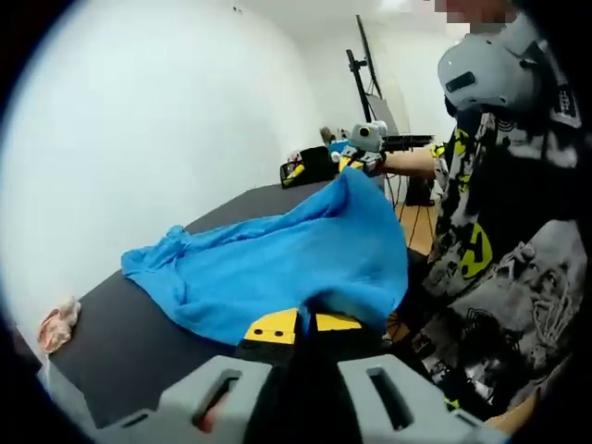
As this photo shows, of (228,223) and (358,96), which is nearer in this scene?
(228,223)

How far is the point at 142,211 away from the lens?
51.5 centimetres

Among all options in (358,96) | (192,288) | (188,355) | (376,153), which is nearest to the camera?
(188,355)

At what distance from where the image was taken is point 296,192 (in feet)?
2.30

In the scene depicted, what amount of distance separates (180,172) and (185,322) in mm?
667

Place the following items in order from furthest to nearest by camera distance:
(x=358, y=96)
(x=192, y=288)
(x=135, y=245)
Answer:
(x=358, y=96) → (x=135, y=245) → (x=192, y=288)

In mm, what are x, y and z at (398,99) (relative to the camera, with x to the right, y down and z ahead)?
(1213, -1514, 1849)

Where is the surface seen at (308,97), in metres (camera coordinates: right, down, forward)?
(0.097, -1.433, 1.932)

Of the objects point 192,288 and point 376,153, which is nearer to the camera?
point 192,288

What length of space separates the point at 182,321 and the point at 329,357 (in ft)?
0.68

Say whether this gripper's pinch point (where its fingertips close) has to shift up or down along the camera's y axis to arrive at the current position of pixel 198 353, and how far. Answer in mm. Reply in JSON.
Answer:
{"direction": "down", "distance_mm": 82}

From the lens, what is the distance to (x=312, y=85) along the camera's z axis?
2.12m

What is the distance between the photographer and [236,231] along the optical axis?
414mm

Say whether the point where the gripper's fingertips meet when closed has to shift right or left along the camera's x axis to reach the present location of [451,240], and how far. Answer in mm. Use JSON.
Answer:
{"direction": "right", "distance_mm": 272}

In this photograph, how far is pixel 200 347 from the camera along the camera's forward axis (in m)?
0.15

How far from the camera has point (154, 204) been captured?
557mm

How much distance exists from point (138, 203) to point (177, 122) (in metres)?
0.37

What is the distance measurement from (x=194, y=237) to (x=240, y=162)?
0.66 m

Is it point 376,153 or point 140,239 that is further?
point 140,239

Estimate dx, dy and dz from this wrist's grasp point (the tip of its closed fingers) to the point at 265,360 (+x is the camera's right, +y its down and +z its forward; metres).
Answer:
(-0.011, 0.002, -0.064)

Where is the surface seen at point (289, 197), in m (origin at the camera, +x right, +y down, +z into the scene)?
(-0.034, -0.082, 0.653)

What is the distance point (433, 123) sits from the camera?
1.76 m

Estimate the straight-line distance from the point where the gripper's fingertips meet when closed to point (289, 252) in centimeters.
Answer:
16.0

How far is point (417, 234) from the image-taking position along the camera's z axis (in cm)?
166.7

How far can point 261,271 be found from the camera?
0.861 ft

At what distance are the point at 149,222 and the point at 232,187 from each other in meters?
0.47

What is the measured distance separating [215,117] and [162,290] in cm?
87.2
